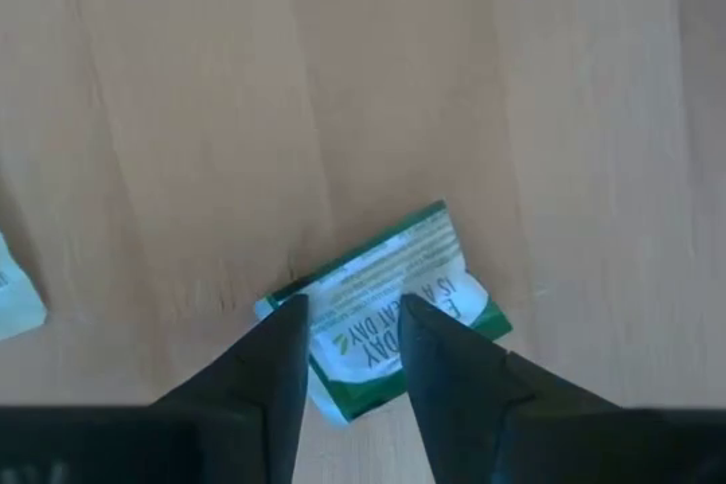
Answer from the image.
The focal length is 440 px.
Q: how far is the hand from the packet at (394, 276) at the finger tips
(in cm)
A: The fingertips are 1.3cm from the packet at (394, 276).
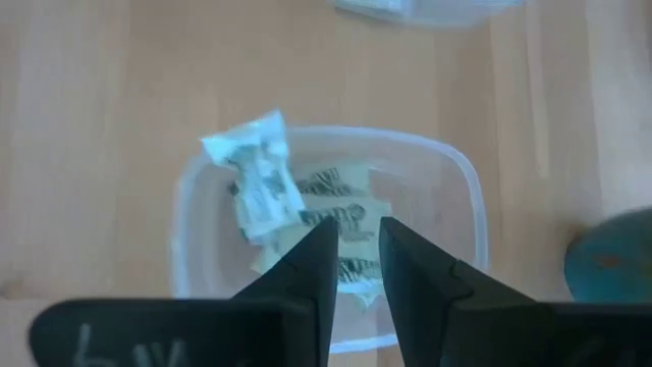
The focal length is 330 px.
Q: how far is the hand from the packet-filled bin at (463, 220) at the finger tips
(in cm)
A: The fingertips are 13.5cm from the packet-filled bin at (463, 220).
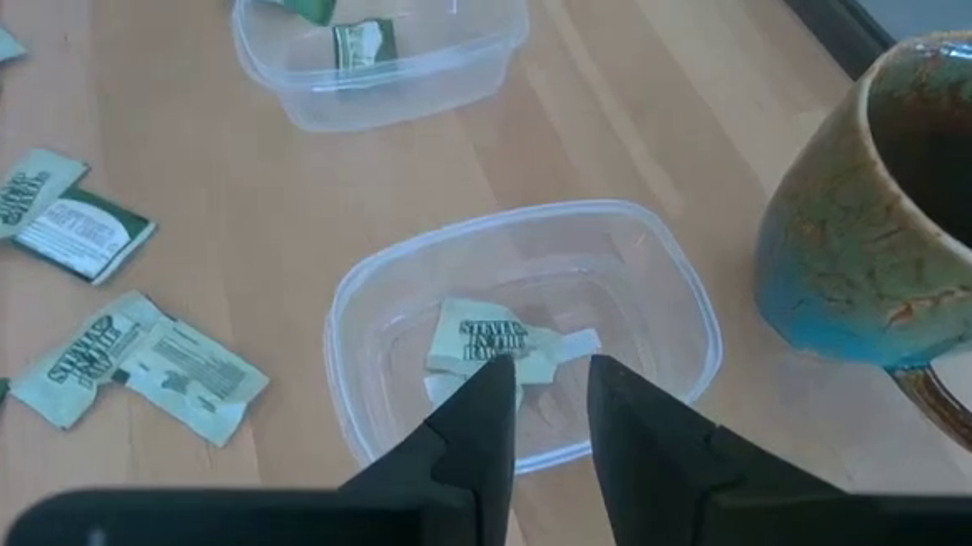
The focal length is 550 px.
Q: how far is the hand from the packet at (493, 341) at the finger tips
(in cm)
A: The fingertips are 13.1cm from the packet at (493, 341).
